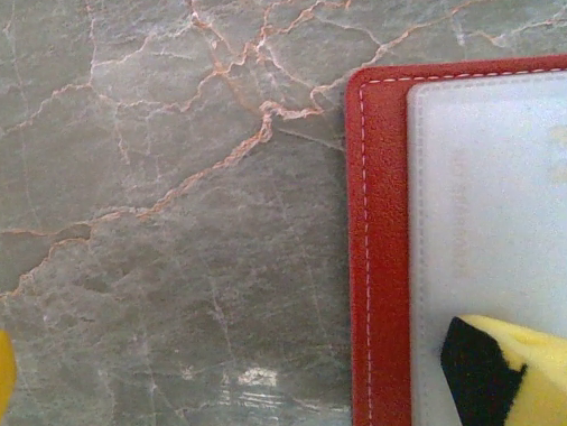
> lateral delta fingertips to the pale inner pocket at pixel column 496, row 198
right: 5.7 cm
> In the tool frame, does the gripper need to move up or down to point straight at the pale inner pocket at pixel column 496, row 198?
up
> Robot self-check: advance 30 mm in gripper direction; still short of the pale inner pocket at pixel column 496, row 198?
nope
